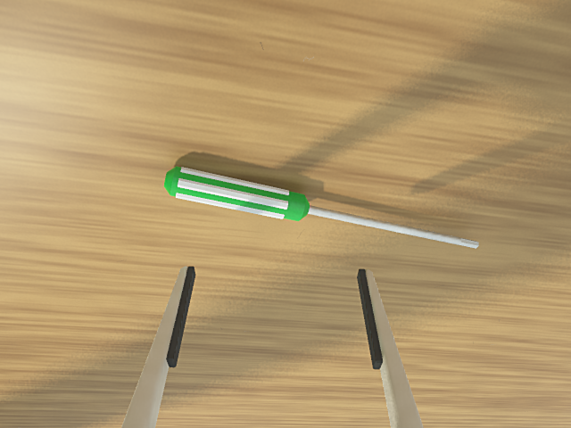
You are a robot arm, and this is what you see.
From the look of it, the screwdriver seen at (274,201) is 15.1 centimeters from the camera.
In this image, the depth of point (179,160) is roughly 14.9 centimeters.
Between point (282,411) and point (425,8), the one more in the foreground is point (425,8).
The real-world distance between point (179,160) and the screwdriver seen at (274,201) is approximately 4.0 centimeters.
In camera coordinates, point (149,149) has a depth of 14.5 centimeters.
Of point (533,406) and point (324,275), the camera is farther from point (533,406).
